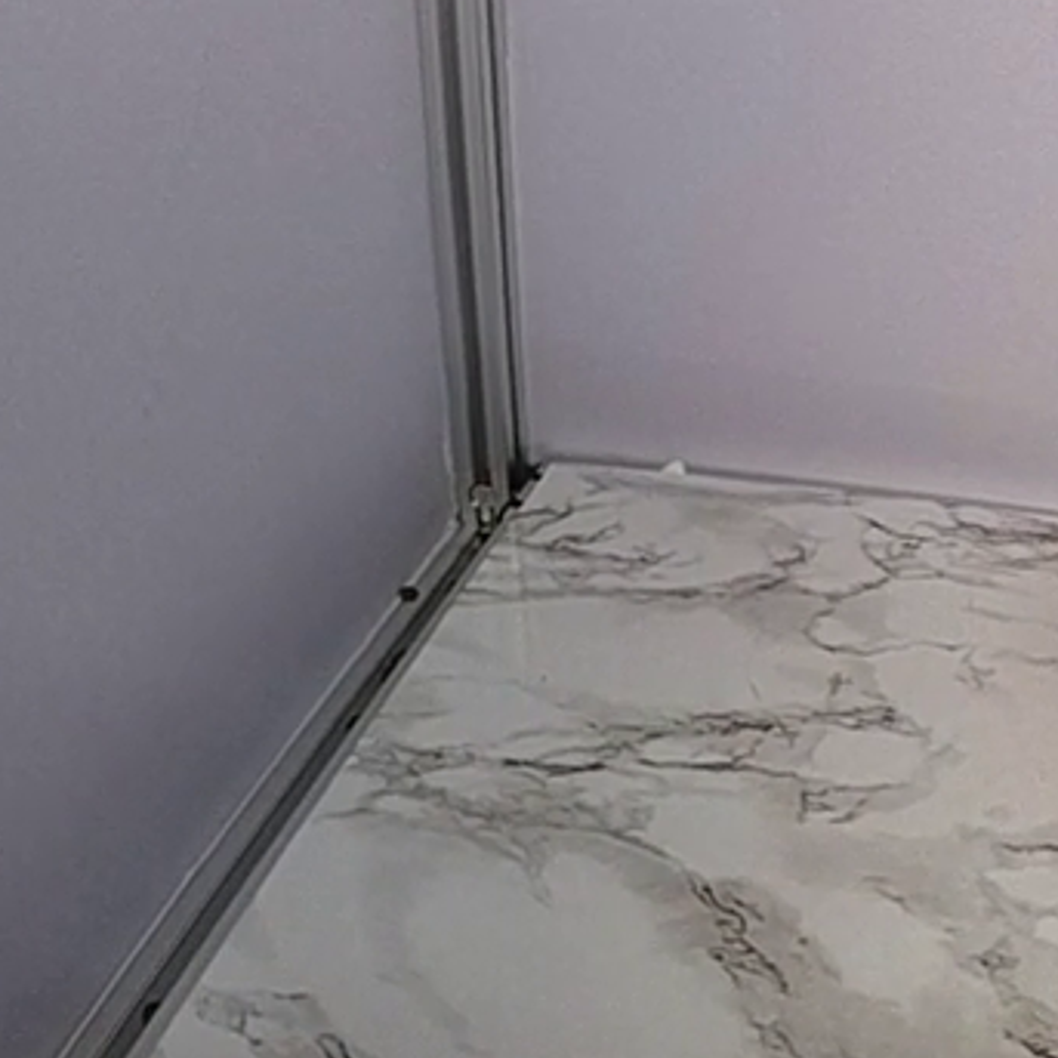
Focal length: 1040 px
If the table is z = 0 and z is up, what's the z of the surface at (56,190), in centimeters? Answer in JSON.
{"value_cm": 17.8}
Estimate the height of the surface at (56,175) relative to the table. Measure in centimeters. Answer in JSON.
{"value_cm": 18.2}
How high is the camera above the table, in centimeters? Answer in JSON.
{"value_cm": 20.9}
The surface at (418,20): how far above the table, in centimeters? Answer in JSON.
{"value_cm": 20.8}
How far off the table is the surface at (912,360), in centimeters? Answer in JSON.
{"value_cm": 5.1}
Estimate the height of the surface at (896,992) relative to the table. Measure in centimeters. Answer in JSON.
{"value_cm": 0.0}
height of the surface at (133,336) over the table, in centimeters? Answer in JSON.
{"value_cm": 12.9}
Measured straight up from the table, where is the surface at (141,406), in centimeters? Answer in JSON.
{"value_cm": 10.9}
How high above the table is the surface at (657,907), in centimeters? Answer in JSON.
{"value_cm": 0.0}
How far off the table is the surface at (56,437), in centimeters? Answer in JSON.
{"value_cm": 11.5}
